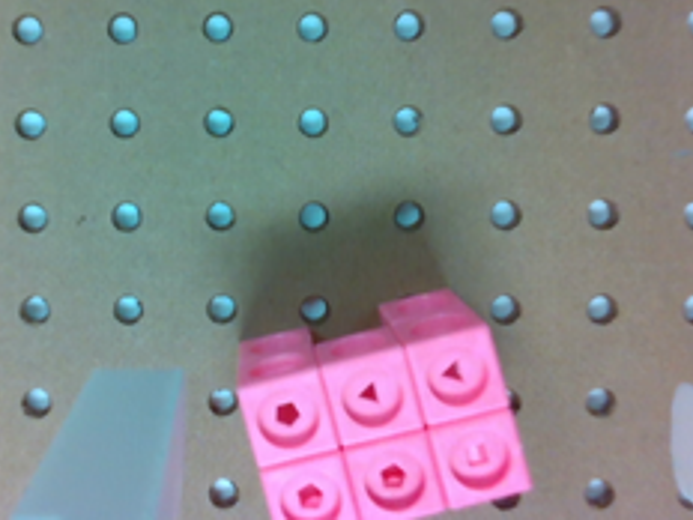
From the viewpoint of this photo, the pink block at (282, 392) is 8.2 in away.
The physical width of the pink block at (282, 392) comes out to 0.7 in.
